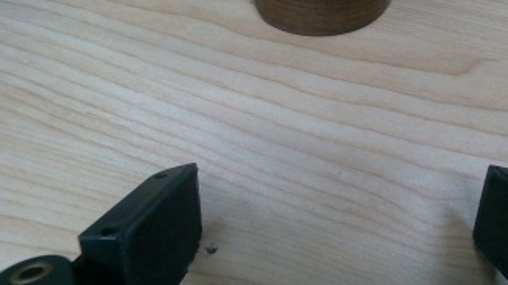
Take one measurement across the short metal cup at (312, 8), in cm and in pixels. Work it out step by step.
Actual size ≈ 5.4 cm
Opposite edges: (256, 8), (386, 8)
Size in pixels = 386 - 256 = 130 px
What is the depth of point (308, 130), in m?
0.118
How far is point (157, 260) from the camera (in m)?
0.068
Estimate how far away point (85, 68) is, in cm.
13.3
